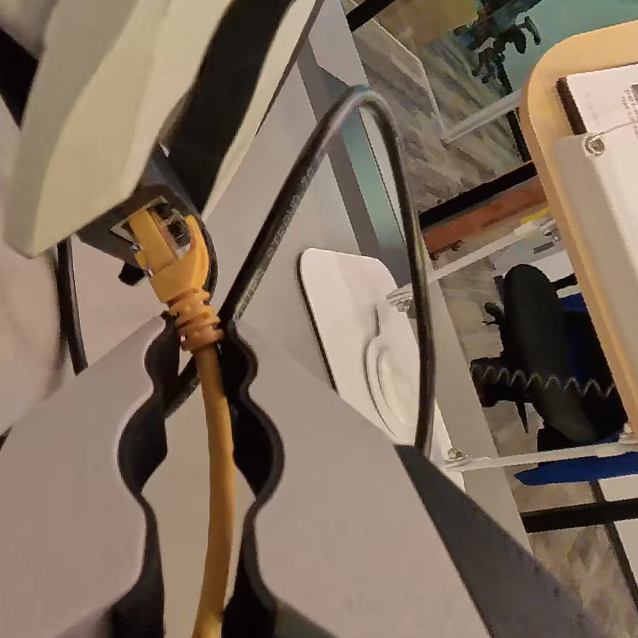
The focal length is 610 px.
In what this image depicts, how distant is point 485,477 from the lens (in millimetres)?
610

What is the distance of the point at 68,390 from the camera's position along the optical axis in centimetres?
9.9

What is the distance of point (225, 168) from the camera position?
172mm

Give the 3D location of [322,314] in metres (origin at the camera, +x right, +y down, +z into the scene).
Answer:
(-0.003, 0.000, 0.431)

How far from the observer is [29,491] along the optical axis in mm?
76

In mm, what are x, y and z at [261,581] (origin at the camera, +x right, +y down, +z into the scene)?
(-7, 32, 70)

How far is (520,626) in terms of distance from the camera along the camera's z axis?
0.071 m

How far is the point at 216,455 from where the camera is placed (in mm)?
128

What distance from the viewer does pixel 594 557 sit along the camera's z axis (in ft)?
12.812

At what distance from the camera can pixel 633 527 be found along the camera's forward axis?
435.4 centimetres
